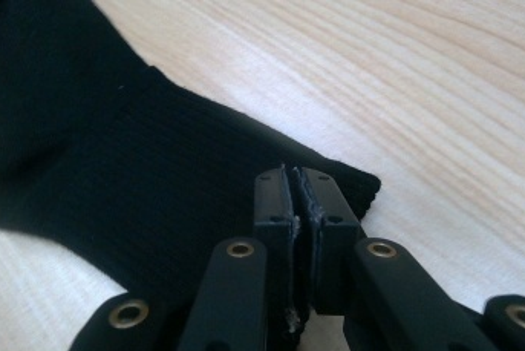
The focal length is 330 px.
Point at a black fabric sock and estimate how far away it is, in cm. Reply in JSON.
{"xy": [104, 163], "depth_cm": 11.3}
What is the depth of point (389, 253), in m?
0.069
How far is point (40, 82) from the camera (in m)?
0.144
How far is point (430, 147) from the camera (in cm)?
12.4
